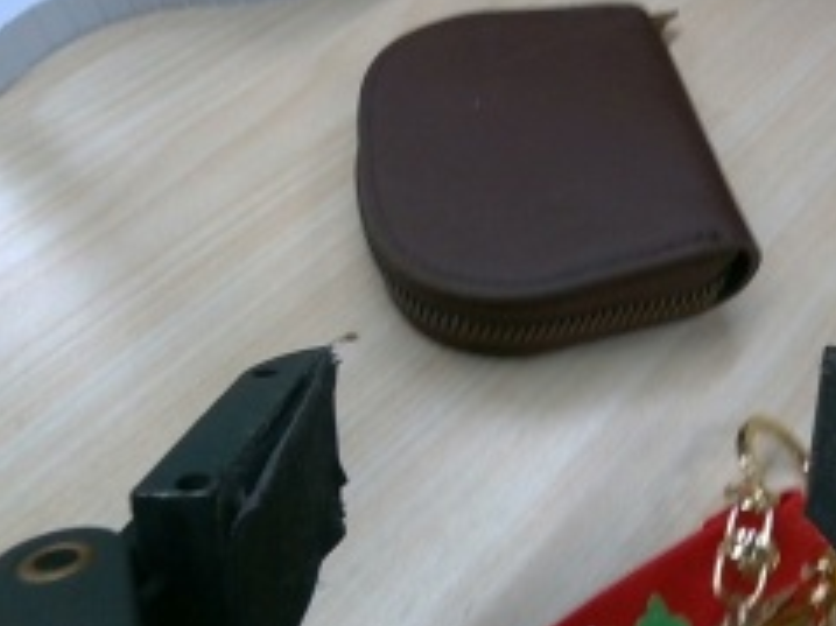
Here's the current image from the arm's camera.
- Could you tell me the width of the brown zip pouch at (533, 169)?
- roughly 8.8 cm
